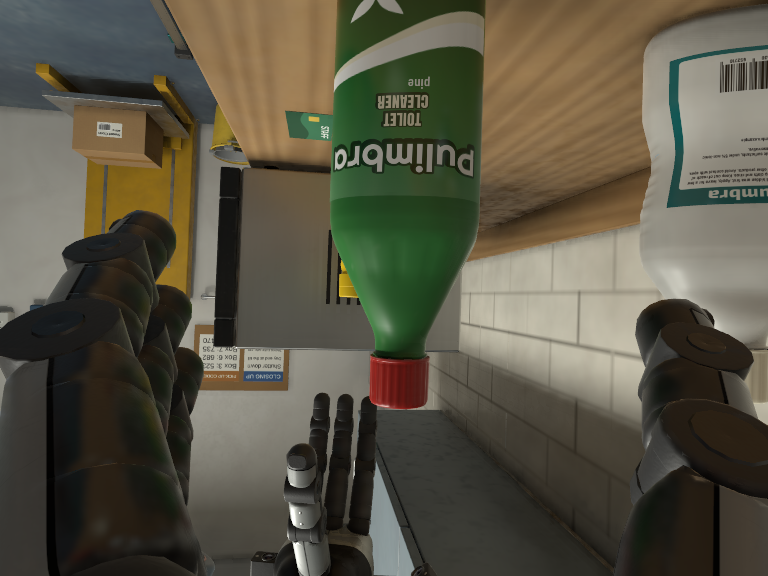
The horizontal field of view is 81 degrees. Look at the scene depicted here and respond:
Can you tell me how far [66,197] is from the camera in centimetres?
277.7

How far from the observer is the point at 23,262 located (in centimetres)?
273.6

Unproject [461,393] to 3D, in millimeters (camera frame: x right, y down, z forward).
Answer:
(255, 348, 1477)

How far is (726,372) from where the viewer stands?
10.0 cm

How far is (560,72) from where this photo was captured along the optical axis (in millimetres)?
396

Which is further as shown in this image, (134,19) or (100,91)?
(100,91)

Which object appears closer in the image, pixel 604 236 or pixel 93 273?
pixel 93 273

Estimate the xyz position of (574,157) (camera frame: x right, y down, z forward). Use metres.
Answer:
(0.266, -0.182, 0.625)

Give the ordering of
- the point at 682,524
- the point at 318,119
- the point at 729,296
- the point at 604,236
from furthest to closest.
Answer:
the point at 604,236 > the point at 318,119 > the point at 729,296 > the point at 682,524

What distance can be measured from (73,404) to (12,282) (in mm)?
3473

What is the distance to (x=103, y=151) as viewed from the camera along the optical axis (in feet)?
7.621

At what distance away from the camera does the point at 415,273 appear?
0.797 ft

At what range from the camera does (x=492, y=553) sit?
739 millimetres

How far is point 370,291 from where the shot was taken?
0.251 meters

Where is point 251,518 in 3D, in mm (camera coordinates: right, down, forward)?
(-860, 1497, 2911)

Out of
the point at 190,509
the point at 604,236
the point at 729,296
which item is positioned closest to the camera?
the point at 729,296

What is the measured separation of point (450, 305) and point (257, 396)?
2.486m

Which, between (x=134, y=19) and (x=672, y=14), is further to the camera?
(x=134, y=19)

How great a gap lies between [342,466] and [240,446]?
9.169 feet

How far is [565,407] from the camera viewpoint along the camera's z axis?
866 mm

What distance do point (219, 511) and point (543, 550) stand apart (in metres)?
2.698

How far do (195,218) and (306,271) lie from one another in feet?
8.162

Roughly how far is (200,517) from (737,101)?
10.930ft
